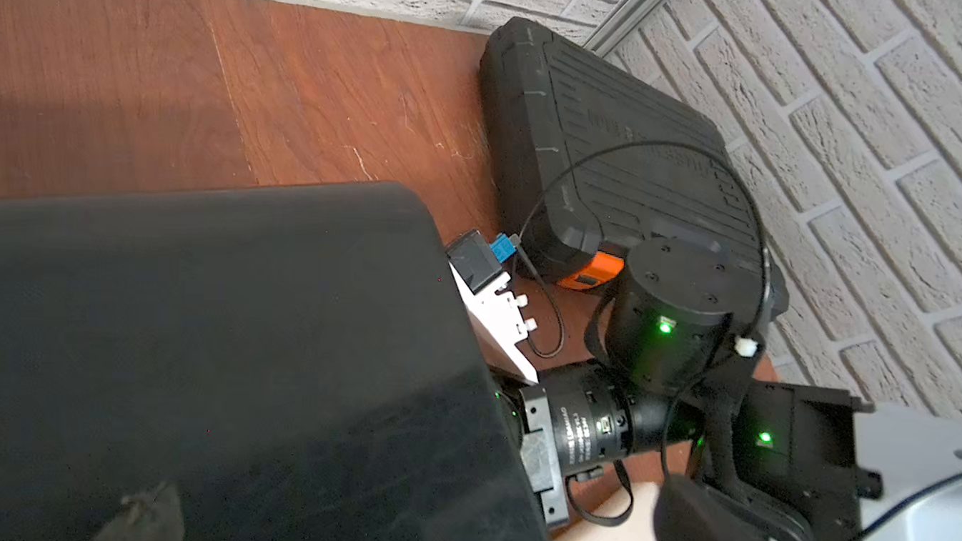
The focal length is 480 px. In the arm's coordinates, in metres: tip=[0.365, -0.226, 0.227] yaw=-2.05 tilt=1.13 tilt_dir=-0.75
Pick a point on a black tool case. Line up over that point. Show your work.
Black tool case: at (568, 106)
Spot straight below the gripper: (359, 506)
Offset right in the image: about 0.240 m
Offset up in the image: about 0.340 m
Image right, in the arm's axes = (cos(yaw), sin(yaw)) = (cos(-2.05), sin(-2.05)) = (-0.461, -0.887)
Image up, in the arm's axes = (-sin(yaw), cos(yaw)) = (0.887, -0.461)
Move = offset right * image right + offset up * image up = 0.240 * (-0.461, -0.887) + 0.340 * (0.887, -0.461) = (0.191, -0.370) m
New position = tip + move = (0.365, -0.226) + (0.191, -0.370) = (0.556, -0.596) m
Length of the move = sqrt(0.191^2 + (-0.370)^2) = 0.416 m
Already lined up (within 0.02 m)? 0.416 >= 0.02, so no
